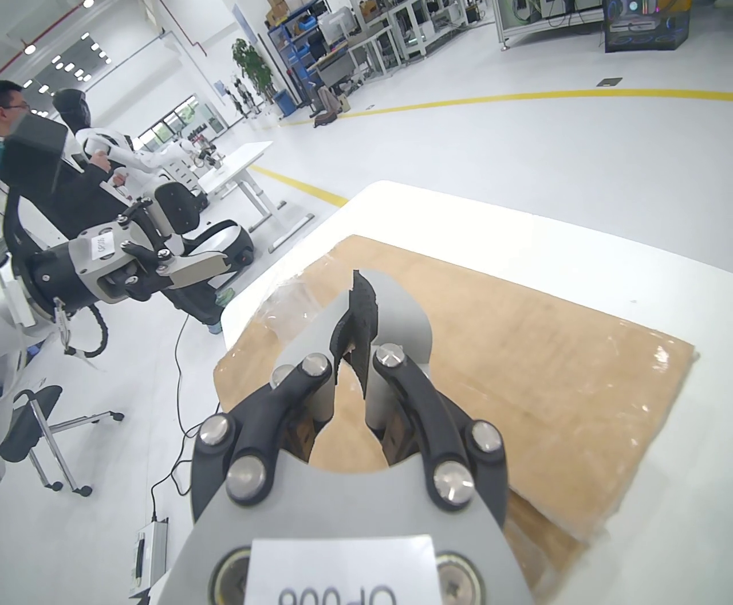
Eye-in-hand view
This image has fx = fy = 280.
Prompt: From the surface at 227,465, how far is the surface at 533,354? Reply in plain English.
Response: The actual distance between the surface at 227,465 and the surface at 533,354 is close to 17 centimetres.

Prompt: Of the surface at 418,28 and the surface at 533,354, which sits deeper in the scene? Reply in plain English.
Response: Comparing how far the surface at 418,28 and the surface at 533,354 are from the camera, the farther is the surface at 418,28.

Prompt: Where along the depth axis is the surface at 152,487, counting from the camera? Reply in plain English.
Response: The surface at 152,487 lies at roughly 120 centimetres from the camera.

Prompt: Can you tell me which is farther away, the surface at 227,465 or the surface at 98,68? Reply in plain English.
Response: In terms of distance to the camera, between the surface at 227,465 and the surface at 98,68 the larger belongs to the surface at 98,68.

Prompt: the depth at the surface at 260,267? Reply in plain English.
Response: The depth of the surface at 260,267 is 213 centimetres.

